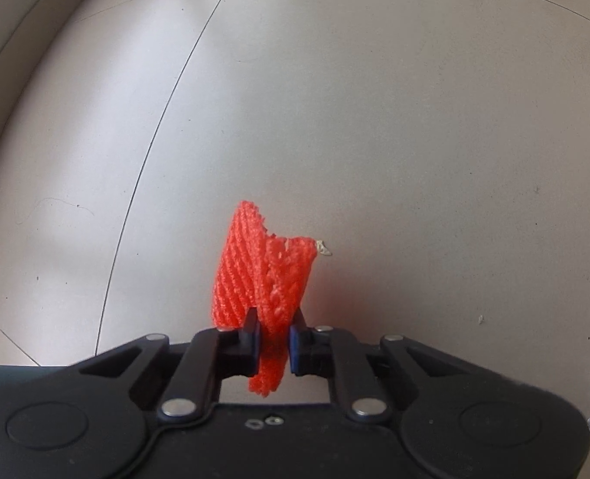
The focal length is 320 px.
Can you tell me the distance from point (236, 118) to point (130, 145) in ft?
0.399

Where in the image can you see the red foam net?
(265, 278)

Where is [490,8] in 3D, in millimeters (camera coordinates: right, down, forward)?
(239, -275, 256)

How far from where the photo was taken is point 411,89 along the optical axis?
0.812ft

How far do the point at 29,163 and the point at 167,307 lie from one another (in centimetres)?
35.0

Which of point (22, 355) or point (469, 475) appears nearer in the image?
point (469, 475)

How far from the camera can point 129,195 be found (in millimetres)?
281

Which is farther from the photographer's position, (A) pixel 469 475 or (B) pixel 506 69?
(B) pixel 506 69

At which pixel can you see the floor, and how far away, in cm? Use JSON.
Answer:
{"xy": [369, 118], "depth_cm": 24.9}

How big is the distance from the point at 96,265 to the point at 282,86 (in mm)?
248

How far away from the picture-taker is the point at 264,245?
0.133 metres

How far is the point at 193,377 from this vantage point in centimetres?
6.8

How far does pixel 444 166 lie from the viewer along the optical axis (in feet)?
0.739

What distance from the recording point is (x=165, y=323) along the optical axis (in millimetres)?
242

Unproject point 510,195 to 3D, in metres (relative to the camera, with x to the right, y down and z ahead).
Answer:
(0.168, -0.033, 0.208)

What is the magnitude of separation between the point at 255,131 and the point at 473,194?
0.186m

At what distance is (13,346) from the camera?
27.4 centimetres

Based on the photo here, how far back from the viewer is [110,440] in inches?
1.63

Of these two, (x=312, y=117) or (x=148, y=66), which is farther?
(x=148, y=66)
